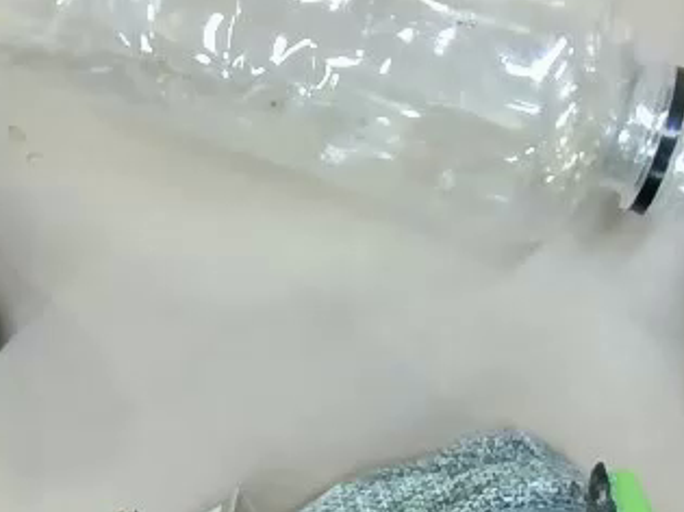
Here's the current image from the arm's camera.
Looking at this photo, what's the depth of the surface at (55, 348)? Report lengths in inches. Its depth is about 10.2 inches.
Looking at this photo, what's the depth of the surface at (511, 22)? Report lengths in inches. Its depth is about 6.7 inches.
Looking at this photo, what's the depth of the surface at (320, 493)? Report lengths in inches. Its depth is about 9.4 inches.
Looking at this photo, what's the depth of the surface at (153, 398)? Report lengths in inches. Its depth is about 9.9 inches.
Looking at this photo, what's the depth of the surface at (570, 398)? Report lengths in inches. Its depth is about 9.2 inches.
